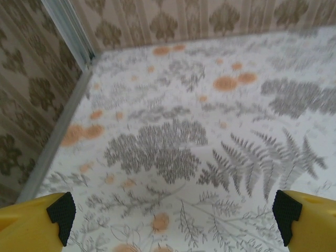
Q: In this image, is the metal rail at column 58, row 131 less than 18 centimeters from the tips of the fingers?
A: No.
